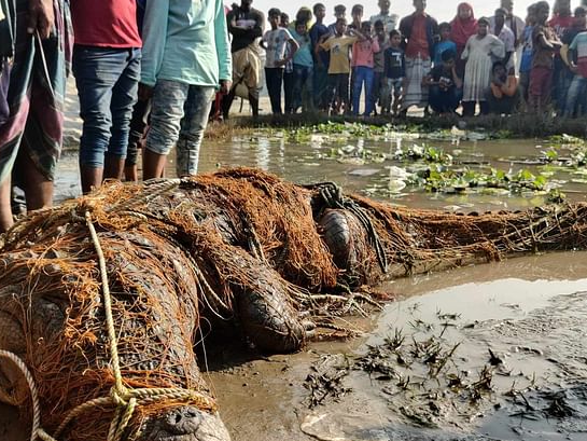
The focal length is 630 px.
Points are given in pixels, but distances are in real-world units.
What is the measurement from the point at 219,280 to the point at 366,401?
0.94 meters

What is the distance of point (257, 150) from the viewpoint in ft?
34.0

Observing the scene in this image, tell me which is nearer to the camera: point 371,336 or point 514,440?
point 514,440

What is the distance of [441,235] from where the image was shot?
484cm

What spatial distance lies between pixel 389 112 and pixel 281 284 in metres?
13.3

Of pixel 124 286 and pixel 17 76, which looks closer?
pixel 124 286

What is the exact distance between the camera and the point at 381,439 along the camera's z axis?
88.7 inches

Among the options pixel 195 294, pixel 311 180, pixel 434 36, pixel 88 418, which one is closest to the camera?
pixel 88 418

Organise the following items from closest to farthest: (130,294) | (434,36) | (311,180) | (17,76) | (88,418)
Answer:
1. (88,418)
2. (130,294)
3. (17,76)
4. (311,180)
5. (434,36)

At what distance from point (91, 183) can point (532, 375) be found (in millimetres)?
3246

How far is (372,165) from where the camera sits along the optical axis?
351 inches

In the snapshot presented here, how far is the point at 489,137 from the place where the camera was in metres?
12.8

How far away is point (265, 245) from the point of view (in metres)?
3.65

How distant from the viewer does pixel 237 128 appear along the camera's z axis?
1323 cm

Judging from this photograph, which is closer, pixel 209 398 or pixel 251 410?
pixel 209 398

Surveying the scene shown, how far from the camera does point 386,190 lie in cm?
709

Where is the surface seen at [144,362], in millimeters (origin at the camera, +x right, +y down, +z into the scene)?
(-492, 469, 2081)

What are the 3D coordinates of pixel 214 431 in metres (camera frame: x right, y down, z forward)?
(-0.23, 0.61, 1.85)

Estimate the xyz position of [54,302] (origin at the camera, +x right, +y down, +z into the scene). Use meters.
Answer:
(-0.85, 0.29, 2.22)

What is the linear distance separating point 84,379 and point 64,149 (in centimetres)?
791

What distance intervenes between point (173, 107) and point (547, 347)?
3.28 metres

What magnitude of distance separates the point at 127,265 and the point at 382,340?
4.61ft

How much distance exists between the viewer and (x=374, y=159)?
31.3ft
